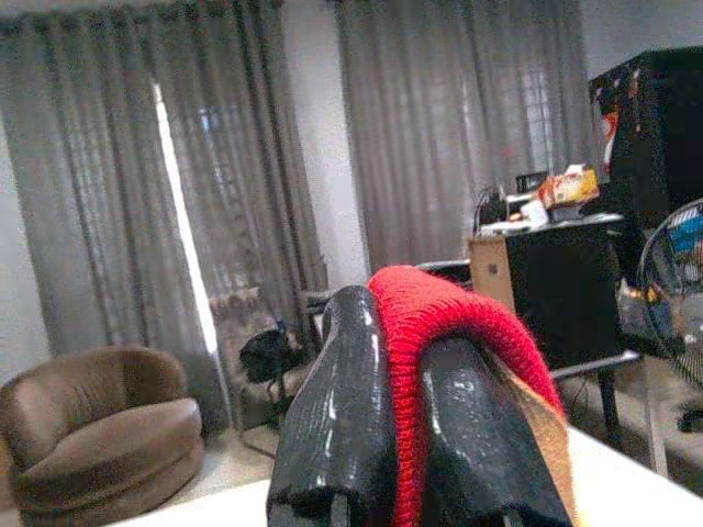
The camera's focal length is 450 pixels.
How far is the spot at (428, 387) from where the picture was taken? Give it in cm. 6.2 cm
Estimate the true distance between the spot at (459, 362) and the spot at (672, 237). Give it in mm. 1124 mm
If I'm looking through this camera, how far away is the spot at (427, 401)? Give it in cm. 6.1 cm
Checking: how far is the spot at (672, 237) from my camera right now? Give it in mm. 963 mm
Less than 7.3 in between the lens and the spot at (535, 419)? yes
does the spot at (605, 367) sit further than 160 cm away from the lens no
